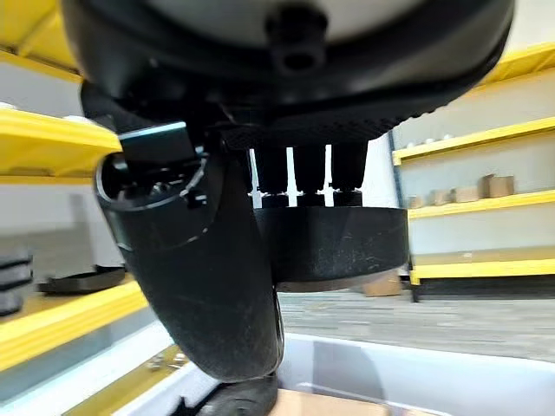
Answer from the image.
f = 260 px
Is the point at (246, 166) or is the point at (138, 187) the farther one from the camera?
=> It would be the point at (246, 166).
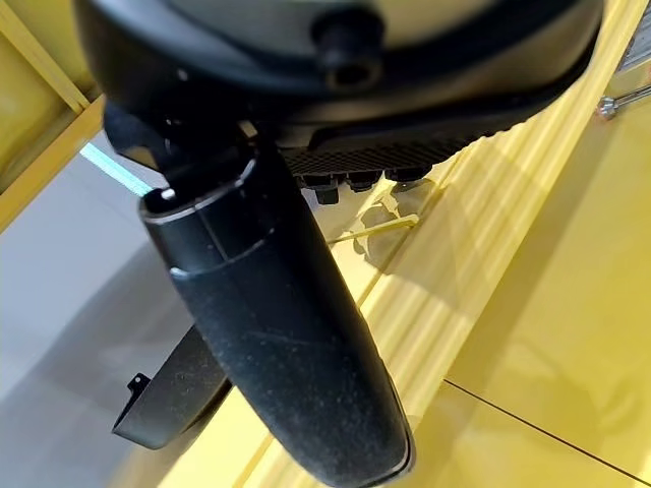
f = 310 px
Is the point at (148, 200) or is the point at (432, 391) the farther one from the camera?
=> It would be the point at (432, 391).
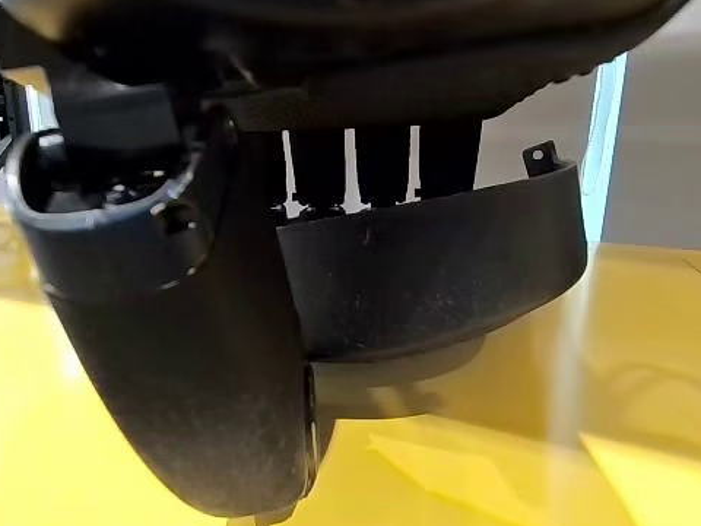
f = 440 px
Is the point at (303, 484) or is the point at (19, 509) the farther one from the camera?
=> It would be the point at (19, 509).
